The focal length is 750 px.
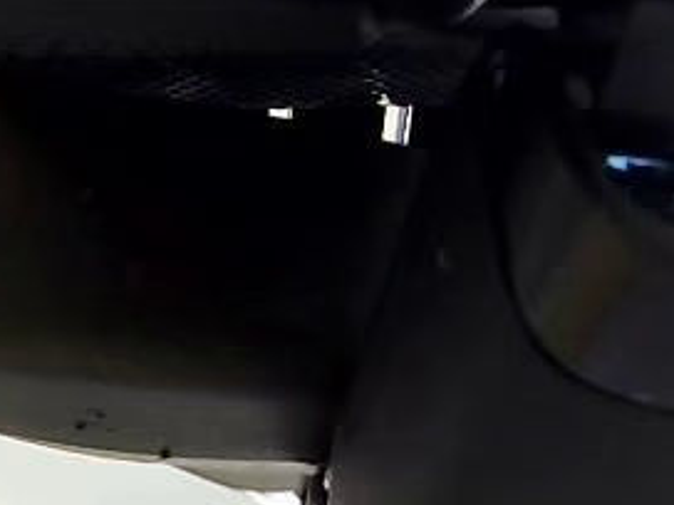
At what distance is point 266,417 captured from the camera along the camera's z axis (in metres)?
0.09

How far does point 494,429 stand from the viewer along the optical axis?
6.9cm

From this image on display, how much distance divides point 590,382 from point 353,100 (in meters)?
0.04

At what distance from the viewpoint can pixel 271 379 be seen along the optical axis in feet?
0.30

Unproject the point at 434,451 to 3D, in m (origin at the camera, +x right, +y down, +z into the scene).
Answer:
(0.010, 0.020, 0.075)

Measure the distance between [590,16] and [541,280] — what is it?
2.0cm

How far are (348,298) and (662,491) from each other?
0.136 feet

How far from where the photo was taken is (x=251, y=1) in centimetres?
5.6

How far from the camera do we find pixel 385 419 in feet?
0.26

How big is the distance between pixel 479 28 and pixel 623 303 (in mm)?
25

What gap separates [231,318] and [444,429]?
34 millimetres

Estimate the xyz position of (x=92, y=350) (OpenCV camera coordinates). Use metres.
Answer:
(-0.032, 0.013, 0.096)

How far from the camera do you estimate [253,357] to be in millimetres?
93

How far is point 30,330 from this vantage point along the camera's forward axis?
98 mm

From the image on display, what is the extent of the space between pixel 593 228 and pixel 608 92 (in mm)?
10

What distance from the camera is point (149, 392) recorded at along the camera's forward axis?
0.10 metres

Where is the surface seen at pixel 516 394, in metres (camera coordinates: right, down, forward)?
(0.016, 0.013, 0.066)

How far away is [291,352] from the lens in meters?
0.09
